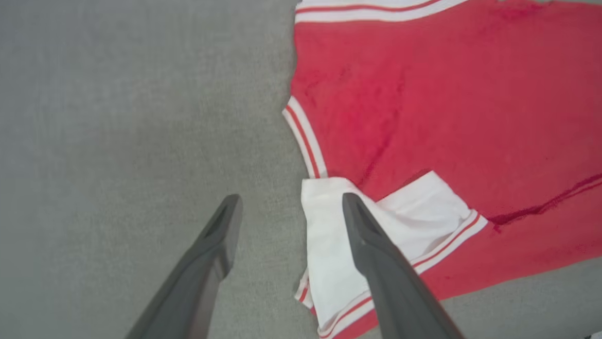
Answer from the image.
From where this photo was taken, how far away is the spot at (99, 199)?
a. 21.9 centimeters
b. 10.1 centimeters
a.
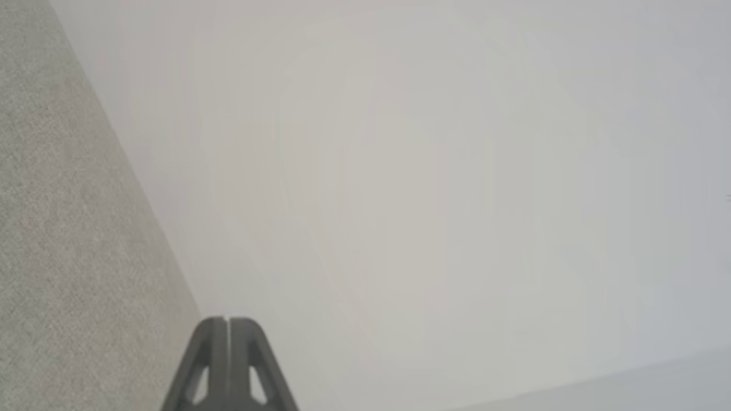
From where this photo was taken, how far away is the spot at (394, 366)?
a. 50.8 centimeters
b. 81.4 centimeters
b.
